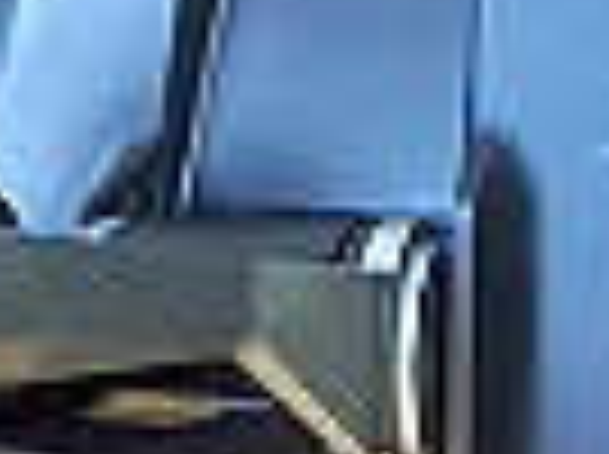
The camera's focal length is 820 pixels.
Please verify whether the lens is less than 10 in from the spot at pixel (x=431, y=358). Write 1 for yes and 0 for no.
0
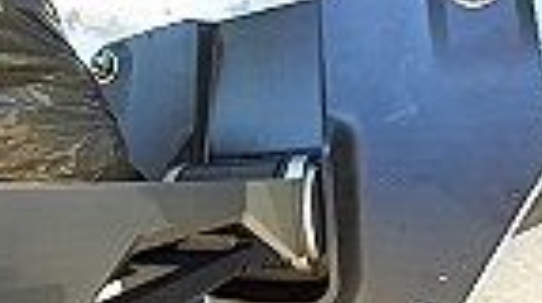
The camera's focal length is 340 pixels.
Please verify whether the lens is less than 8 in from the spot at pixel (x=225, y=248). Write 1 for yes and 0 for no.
0
